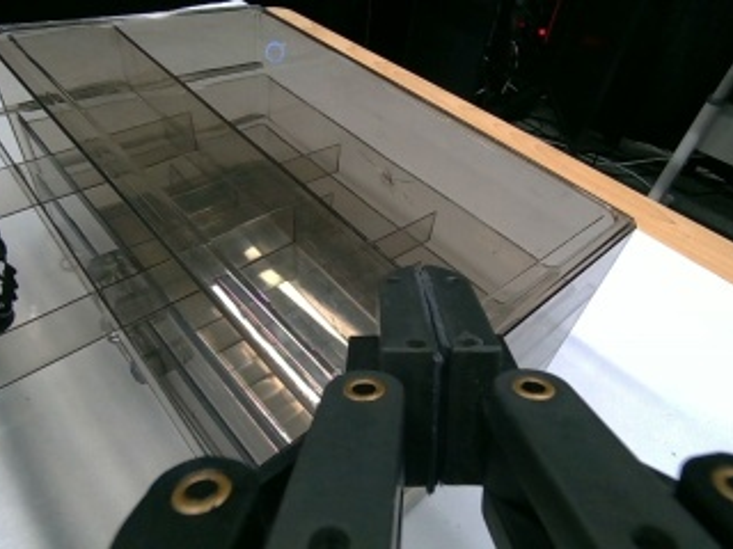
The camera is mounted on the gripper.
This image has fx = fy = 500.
- depth of pixel <276, 72>: 0.29 m.
- depth of pixel <397, 117>: 0.24 m.
- depth of pixel <647, 438>: 0.22 m.
- depth of pixel <450, 30>: 1.51 m.
- depth of pixel <720, 438>: 0.23 m.
- depth of pixel <702, 35>: 1.53 m.
- pixel <702, 35> / pixel <397, 117> distance: 1.79 m.
- pixel <33, 209> distance from viewpoint: 0.27 m.
